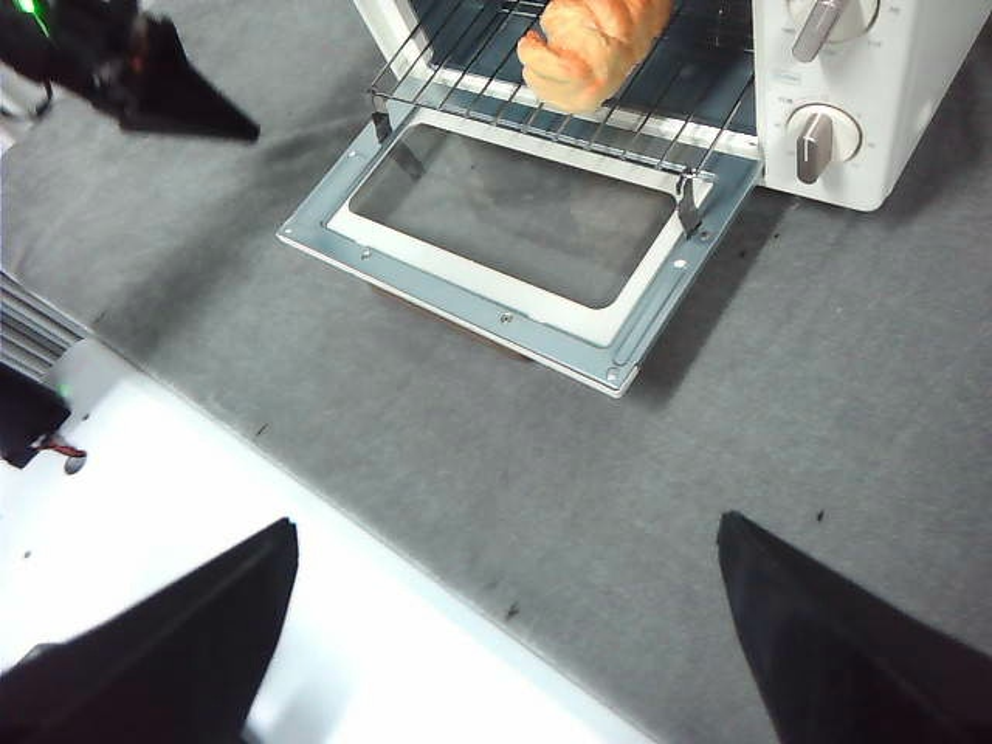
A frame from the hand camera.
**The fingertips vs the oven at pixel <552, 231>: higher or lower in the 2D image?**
lower

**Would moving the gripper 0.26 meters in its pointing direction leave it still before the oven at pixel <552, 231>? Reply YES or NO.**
YES

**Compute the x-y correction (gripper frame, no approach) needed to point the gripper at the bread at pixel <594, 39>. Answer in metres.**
0.046 right and 0.101 up

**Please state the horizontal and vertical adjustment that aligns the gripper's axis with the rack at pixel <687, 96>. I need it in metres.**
0.114 right and 0.073 up

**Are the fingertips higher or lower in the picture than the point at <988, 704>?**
higher

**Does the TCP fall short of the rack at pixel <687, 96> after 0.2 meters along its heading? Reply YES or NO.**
YES

